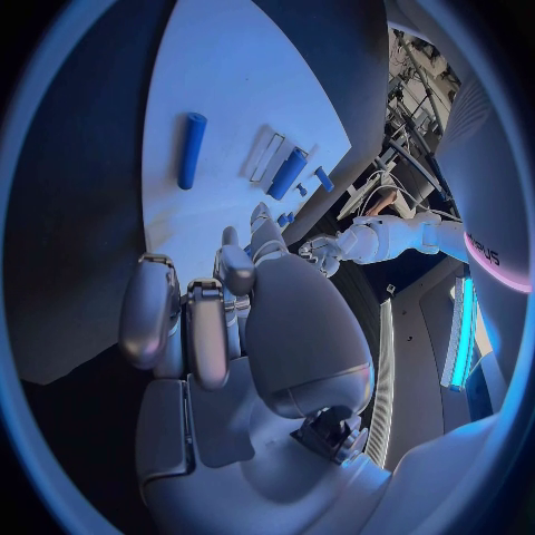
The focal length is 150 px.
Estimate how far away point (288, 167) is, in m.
0.165
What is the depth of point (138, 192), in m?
0.095
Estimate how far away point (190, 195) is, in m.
0.137
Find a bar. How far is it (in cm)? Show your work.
Pixel: (288, 172)
Edge pixels: (272, 195), (303, 152)
Span in pixels = √((303 - 272)² + (195 - 152)²) = 53 px
True span ≈ 6.1 cm
Distance from the camera = focal length × true span / span in pixels = 150 × 6.1 / 53 = 17.3 cm
